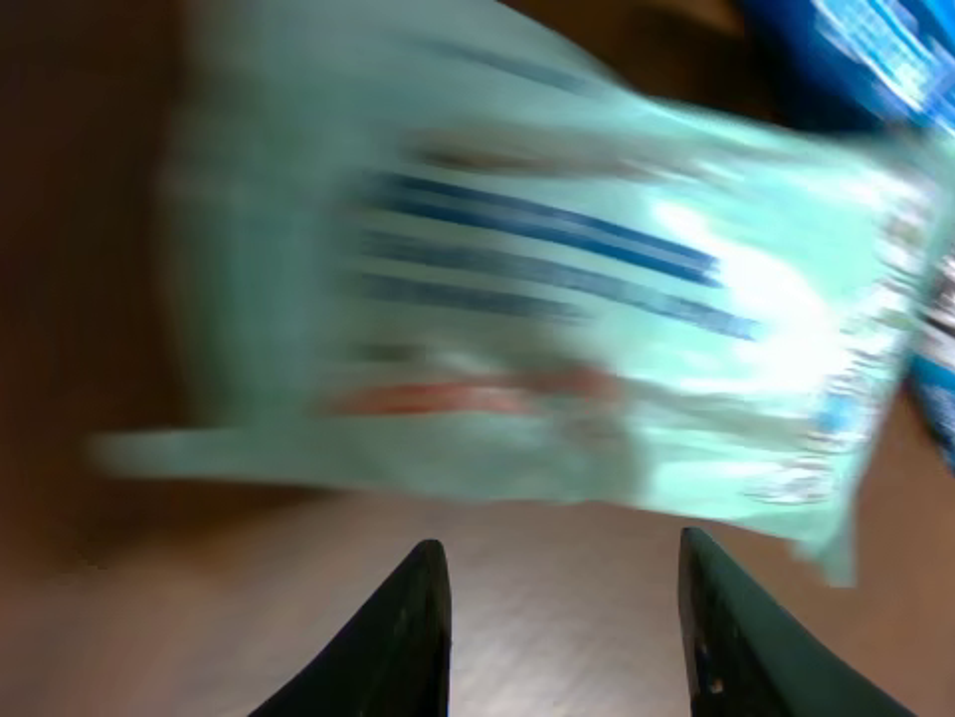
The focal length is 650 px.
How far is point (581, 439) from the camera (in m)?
0.095
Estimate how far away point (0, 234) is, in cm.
9.1
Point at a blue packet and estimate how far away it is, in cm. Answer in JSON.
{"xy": [892, 60], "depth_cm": 10.9}
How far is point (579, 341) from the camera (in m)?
0.090
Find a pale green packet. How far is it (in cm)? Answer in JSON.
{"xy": [550, 289], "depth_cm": 8.7}
